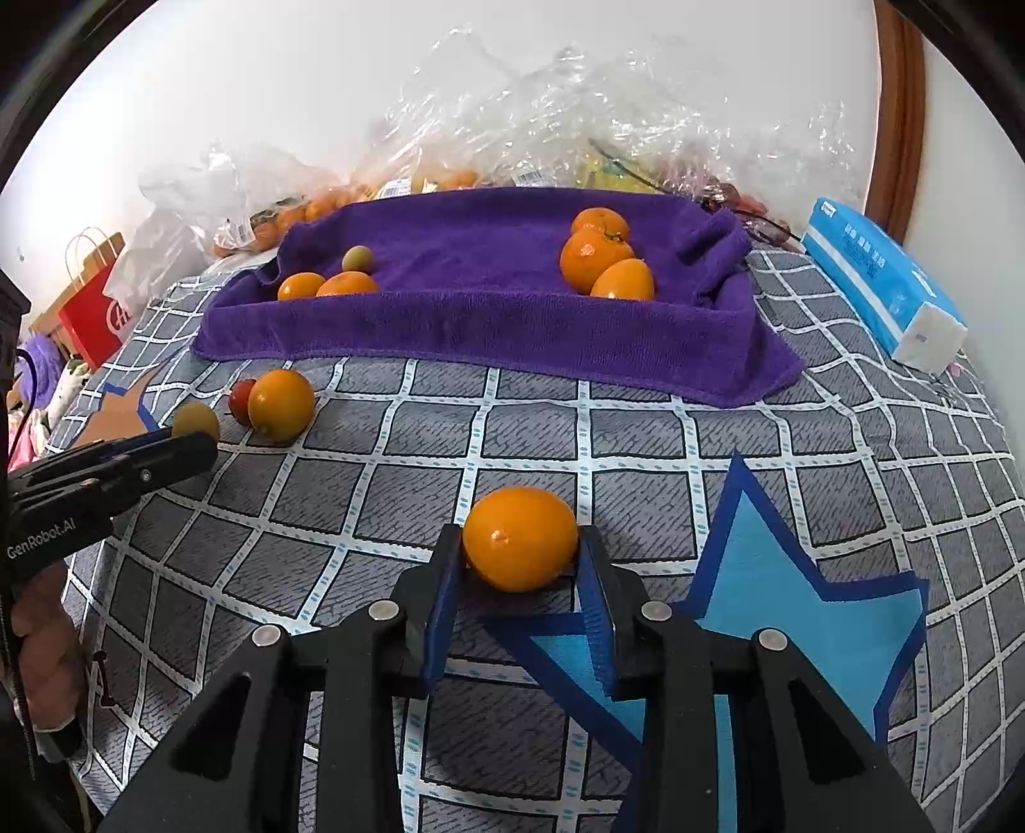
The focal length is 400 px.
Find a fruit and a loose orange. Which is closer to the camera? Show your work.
Fruit: pixel (196, 420), depth ≈ 13.3 cm
Loose orange: pixel (521, 537), depth ≈ 10.3 cm
Depths: 10.3 < 13.3
Answer: loose orange
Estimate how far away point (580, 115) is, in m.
0.30
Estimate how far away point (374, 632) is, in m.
0.07
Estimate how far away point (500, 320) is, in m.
0.17
